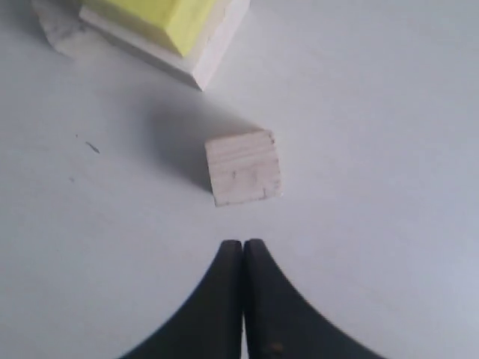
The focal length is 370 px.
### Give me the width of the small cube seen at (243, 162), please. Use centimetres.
The small cube seen at (243, 162): about 5.0 centimetres.

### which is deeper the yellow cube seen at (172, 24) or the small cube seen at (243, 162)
Farther: the small cube

